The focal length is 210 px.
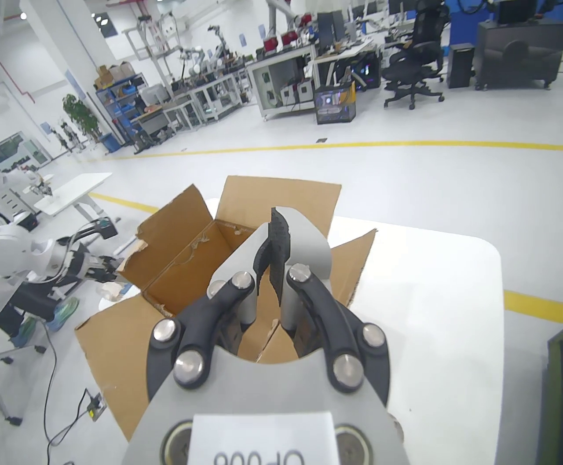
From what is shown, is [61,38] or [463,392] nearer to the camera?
[463,392]

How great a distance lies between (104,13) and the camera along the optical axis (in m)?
4.648

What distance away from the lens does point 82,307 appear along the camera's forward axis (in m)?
1.579

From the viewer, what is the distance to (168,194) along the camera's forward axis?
2631mm

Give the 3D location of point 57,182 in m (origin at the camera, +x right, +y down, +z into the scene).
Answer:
(-4.547, -0.916, 4.188)

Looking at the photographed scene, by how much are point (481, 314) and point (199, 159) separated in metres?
3.446

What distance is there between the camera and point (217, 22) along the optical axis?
5.035 m

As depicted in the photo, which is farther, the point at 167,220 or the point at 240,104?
the point at 240,104

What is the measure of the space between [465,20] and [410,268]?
12.866ft

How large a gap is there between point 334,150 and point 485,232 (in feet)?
4.903

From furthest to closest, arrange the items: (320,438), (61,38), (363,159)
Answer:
1. (61,38)
2. (363,159)
3. (320,438)

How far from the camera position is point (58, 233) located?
2.670m

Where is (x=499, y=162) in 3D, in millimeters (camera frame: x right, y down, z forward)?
(1661, -470, 1411)

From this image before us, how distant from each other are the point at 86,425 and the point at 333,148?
9.001 ft

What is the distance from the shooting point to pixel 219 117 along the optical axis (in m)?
4.703

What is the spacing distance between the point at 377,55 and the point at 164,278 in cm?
422.0

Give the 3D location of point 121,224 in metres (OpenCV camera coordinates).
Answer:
(-1.772, -0.023, 2.416)

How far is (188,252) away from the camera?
50.4cm

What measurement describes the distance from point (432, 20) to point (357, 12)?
3256 mm

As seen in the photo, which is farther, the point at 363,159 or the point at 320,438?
the point at 363,159

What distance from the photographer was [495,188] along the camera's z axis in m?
1.269

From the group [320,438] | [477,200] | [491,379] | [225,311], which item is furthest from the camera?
[477,200]

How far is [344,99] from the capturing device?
2.527m
